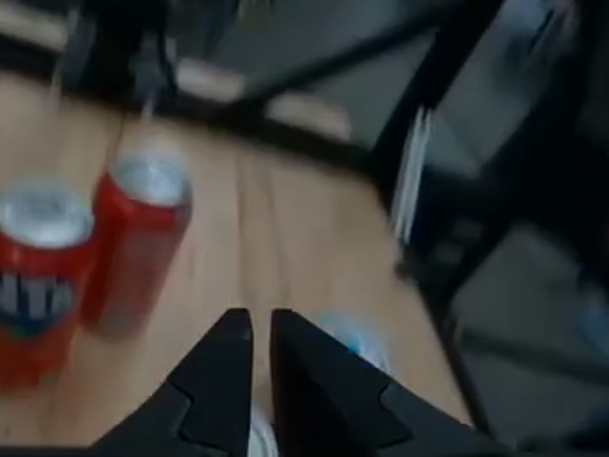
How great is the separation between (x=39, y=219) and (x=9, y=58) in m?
0.441

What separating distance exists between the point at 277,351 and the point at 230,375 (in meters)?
0.023

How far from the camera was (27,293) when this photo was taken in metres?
0.269

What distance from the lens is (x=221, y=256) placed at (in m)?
0.518

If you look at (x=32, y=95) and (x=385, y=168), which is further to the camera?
(x=385, y=168)

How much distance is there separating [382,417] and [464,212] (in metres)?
0.812

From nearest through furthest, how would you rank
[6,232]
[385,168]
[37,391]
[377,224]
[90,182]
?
[6,232] → [37,391] → [90,182] → [377,224] → [385,168]

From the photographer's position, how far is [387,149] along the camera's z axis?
30.18 inches

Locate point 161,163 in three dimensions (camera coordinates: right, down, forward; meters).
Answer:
(-0.095, -0.043, 0.369)

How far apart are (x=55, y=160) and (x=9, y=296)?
0.286m

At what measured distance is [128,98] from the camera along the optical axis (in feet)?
2.132

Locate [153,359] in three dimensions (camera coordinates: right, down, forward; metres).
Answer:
(-0.108, 0.094, 0.392)

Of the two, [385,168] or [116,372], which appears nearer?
[116,372]

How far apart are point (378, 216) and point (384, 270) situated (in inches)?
4.32

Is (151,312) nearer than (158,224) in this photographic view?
No

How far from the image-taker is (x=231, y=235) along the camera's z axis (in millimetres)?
550

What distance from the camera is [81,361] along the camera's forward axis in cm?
36.3

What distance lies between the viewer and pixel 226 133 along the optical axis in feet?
2.343

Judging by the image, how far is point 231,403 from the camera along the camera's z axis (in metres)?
0.067

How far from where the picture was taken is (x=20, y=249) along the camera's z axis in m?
0.261

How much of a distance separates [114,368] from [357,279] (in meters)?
0.284

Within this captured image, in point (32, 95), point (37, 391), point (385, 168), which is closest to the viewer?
point (37, 391)

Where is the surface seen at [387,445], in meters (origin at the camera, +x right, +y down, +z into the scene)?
(0.008, 0.023, 0.060)
